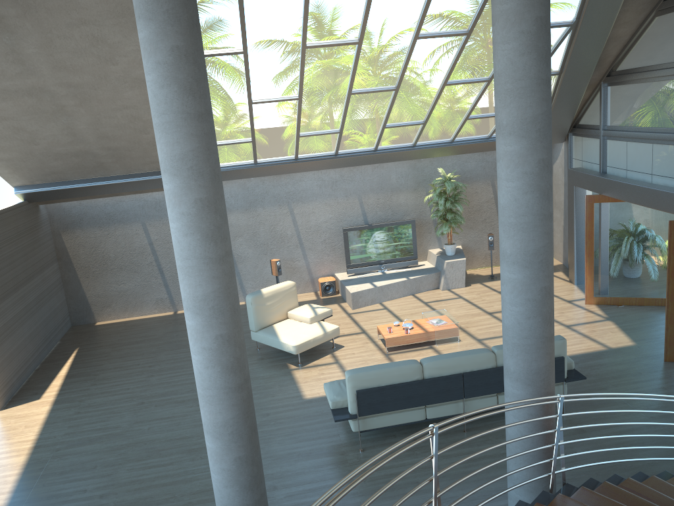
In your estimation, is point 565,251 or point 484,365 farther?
point 565,251

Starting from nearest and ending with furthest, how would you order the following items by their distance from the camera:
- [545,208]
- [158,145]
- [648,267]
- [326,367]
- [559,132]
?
[158,145], [545,208], [326,367], [648,267], [559,132]

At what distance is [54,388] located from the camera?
361 inches

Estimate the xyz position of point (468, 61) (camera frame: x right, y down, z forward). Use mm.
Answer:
(1969, -2853, 8710)

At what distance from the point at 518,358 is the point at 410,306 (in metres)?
6.91

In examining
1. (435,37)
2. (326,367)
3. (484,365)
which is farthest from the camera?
(326,367)

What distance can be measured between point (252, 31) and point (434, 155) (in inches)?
213

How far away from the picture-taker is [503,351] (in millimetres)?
4530

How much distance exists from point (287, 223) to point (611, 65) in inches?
263

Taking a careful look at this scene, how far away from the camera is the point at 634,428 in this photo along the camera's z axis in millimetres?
6541

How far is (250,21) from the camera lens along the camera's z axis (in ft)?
23.1

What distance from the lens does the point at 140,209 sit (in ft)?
39.0

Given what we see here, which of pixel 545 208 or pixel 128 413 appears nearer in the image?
pixel 545 208

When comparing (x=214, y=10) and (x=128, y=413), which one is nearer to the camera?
(x=214, y=10)

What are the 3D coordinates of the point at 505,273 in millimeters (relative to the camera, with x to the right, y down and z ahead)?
(1246, 153, 4309)

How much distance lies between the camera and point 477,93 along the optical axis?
31.8ft

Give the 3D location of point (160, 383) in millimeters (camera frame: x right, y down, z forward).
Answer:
(-2705, 1997, 8968)

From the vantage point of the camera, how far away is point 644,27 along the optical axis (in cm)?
856

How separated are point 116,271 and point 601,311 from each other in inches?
369

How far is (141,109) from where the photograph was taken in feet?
28.2

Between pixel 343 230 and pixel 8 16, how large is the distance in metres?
7.28

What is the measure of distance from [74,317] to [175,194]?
9.69 meters

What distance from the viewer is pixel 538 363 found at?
14.3 feet
